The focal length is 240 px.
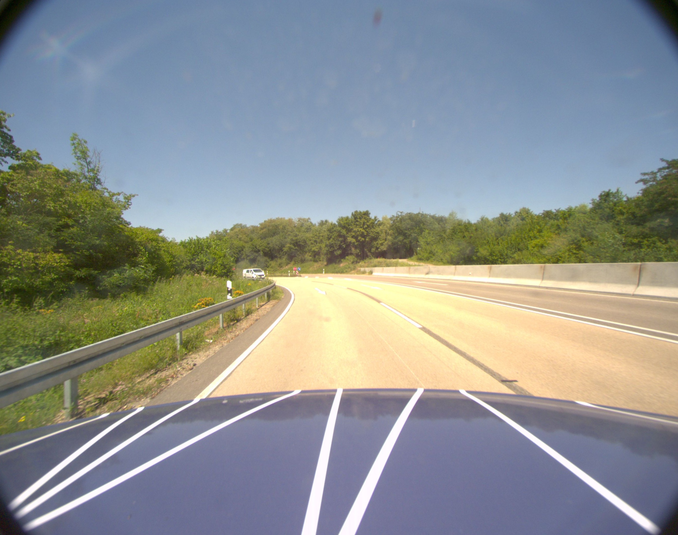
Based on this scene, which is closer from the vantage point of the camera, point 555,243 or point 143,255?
point 143,255

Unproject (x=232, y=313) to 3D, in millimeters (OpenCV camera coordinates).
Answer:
(-3388, 1372, 7478)

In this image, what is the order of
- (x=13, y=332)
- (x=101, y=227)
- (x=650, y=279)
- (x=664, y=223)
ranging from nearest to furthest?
(x=13, y=332), (x=650, y=279), (x=101, y=227), (x=664, y=223)

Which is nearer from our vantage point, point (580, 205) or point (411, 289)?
point (411, 289)

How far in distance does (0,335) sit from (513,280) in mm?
17928

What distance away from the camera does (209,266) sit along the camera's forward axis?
24.7 meters

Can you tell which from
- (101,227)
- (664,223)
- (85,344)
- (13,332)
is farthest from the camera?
(664,223)

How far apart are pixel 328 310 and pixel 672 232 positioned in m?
30.6

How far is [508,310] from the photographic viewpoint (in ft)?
24.6

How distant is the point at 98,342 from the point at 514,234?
46.7 metres

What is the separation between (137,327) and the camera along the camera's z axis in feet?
19.9

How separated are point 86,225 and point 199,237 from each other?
15670 millimetres

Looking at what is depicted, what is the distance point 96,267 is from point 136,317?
11.1 metres

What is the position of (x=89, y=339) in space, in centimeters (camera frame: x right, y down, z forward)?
(-539, 150, 510)

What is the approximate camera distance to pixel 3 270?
914 centimetres

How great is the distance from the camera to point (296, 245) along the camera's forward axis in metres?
75.8

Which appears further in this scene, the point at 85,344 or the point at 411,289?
the point at 411,289

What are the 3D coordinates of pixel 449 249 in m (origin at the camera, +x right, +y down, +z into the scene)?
(20.72, -3.97, 45.32)

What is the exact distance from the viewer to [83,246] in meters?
10.8

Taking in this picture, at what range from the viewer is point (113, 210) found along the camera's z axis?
558 inches

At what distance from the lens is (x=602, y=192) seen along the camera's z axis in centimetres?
2952

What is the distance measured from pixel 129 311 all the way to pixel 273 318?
5.30 metres

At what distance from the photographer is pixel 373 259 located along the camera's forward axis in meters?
48.4
